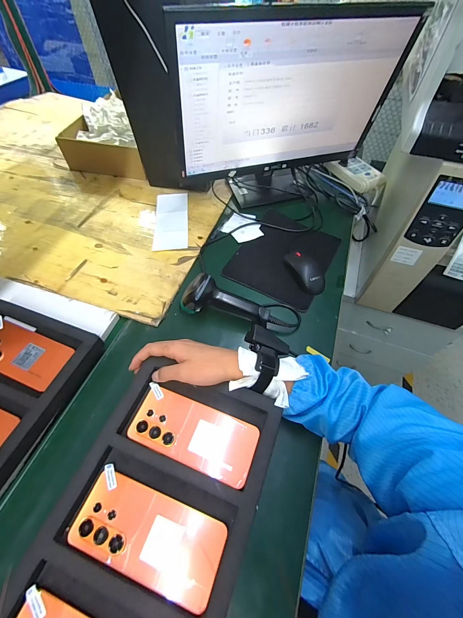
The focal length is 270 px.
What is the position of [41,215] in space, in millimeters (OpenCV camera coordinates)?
(-488, -242, 695)

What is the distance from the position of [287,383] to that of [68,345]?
1.202 feet

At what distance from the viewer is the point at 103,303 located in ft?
1.762

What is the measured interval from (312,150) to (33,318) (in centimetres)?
74.4

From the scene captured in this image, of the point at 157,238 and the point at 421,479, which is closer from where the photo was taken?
the point at 421,479

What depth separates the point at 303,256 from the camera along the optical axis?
609 millimetres

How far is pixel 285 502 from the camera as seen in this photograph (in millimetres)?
378

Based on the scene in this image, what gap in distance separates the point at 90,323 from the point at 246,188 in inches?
21.71

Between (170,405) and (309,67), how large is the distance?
0.674 metres

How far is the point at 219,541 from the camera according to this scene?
31.1 centimetres

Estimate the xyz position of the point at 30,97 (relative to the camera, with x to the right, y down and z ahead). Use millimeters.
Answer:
(-798, -838, 1067)

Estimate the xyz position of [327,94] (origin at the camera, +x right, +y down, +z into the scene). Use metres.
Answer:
(0.209, -0.471, 0.590)

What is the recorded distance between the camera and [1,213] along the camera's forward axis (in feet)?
2.299

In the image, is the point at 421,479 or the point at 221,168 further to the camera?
the point at 221,168

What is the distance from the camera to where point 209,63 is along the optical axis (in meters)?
0.470

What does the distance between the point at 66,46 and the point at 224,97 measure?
1255mm

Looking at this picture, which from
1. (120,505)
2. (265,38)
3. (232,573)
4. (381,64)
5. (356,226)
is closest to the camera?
(232,573)

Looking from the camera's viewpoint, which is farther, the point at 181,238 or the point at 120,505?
the point at 181,238

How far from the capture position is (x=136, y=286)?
566 mm

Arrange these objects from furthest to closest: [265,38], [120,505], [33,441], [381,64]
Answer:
[381,64], [265,38], [33,441], [120,505]

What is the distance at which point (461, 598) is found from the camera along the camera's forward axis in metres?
0.178

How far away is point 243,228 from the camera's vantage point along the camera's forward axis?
67.8cm

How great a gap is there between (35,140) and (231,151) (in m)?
0.763
